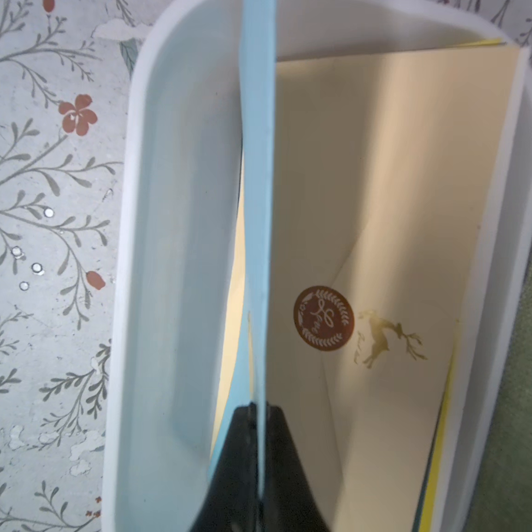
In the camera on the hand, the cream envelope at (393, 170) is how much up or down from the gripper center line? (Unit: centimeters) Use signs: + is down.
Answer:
-6
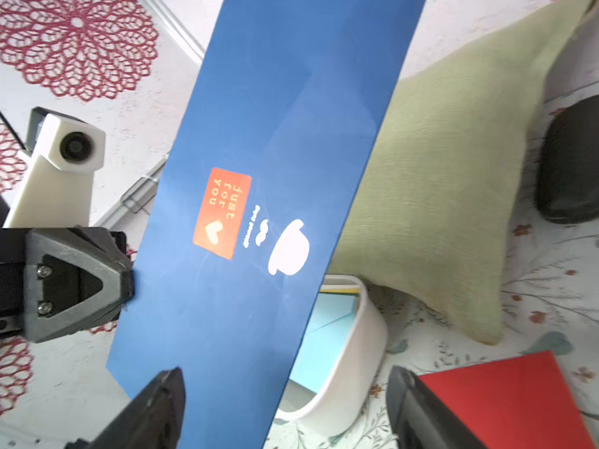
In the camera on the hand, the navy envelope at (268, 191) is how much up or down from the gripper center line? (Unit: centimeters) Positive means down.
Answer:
-4
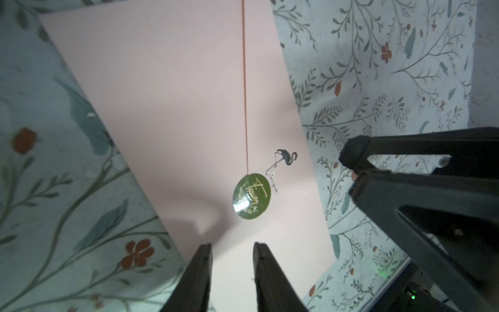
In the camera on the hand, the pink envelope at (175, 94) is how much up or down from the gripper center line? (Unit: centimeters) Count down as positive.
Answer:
-7
